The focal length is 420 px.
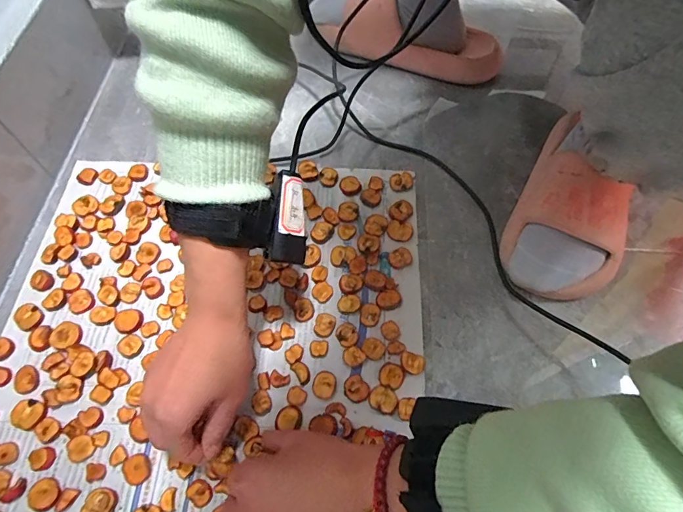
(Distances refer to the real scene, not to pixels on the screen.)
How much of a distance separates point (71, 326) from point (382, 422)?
299 millimetres

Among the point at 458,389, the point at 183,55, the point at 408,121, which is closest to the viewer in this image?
the point at 183,55

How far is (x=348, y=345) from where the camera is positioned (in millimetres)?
392

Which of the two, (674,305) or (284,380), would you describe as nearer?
(284,380)

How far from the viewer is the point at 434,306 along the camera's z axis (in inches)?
16.22

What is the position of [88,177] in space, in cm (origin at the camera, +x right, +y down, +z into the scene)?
(-28.3, -8.9, 48.9)

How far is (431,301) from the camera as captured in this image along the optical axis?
0.415 meters

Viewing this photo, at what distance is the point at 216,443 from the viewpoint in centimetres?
31.8

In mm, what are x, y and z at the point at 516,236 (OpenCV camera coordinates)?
(177, -20, 416)

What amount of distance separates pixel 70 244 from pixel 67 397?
0.158 m

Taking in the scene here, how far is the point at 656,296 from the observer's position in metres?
0.417

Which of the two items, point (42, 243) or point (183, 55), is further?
point (42, 243)

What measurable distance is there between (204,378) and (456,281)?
255 mm

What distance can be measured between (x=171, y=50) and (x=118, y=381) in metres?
0.288

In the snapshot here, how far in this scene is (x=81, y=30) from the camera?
0.524 metres

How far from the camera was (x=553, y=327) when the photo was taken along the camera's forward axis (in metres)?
0.398

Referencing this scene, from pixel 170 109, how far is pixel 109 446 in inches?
11.17

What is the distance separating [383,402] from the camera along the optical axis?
0.364 meters

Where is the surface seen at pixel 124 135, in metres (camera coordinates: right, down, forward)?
(-0.263, -0.147, 0.526)

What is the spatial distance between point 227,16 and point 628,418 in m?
0.273

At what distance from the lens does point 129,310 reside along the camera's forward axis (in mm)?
405

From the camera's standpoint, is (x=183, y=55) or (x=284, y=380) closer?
(x=183, y=55)

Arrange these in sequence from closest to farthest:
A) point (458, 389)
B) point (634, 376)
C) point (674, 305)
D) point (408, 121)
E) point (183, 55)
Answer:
1. point (634, 376)
2. point (183, 55)
3. point (458, 389)
4. point (674, 305)
5. point (408, 121)
